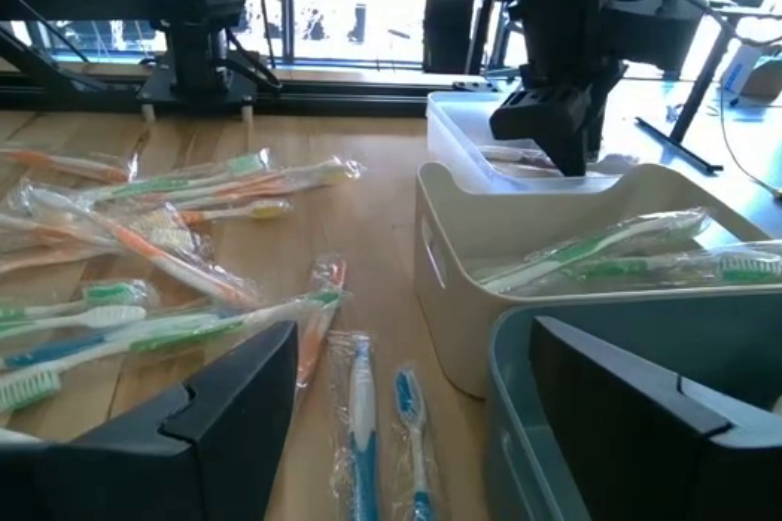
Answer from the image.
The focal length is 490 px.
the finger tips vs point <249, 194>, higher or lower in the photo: Lower.
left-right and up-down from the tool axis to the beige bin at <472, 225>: Right by 2.3 in and down by 1.9 in.
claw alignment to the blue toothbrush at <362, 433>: Left by 0.7 in and down by 4.3 in.
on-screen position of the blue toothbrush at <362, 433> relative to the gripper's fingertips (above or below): Below.
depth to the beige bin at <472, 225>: 13.7 in.
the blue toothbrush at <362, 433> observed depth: 9.3 in.
